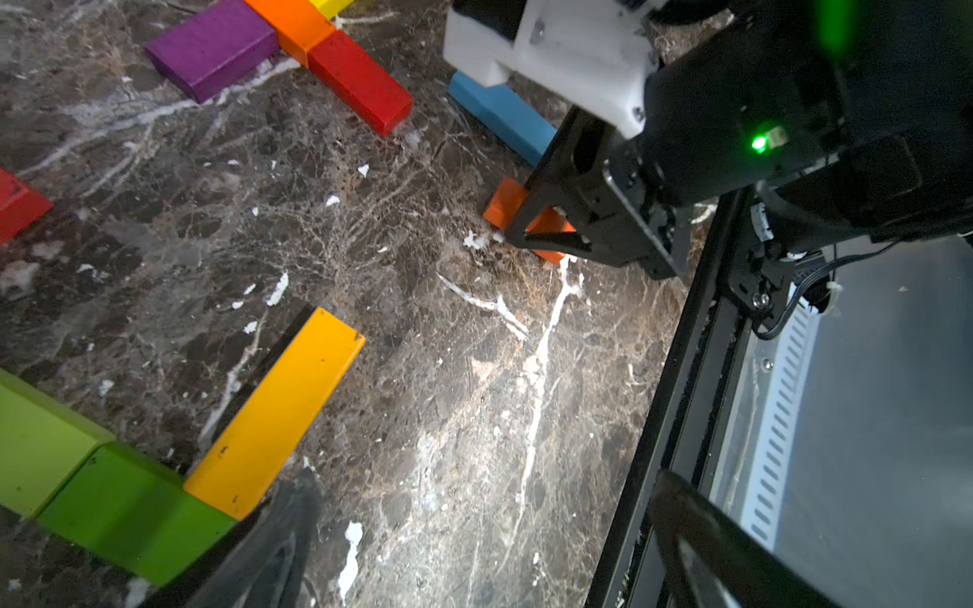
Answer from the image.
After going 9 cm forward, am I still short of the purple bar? Yes
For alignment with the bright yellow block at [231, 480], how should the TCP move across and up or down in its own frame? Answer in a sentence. Move the gripper 10.9 cm to the left and 4.8 cm down.
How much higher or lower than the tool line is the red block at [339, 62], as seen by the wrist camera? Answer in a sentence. In the tool frame, the up-or-down offset from the tool line to the red block at [339, 62] is 11.3 cm up.
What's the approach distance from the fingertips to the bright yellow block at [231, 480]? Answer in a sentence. Measured along the approach axis, the fingertips are short of the bright yellow block at [231, 480] by 3.7 cm.
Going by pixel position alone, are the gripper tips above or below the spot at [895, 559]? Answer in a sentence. In the frame, the gripper tips are above the spot at [895, 559].
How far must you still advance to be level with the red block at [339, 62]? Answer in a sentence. The approach depth from the fingertips to the red block at [339, 62] is about 18.7 cm.
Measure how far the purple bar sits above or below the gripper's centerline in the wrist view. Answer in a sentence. From the hand camera's perspective, the purple bar is offset from the gripper centerline by 11.9 cm up.
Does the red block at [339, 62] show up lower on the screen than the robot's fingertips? No.
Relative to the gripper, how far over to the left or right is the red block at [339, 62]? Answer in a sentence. The left-right offset of the red block at [339, 62] with respect to the end effector is 8.5 cm to the left.
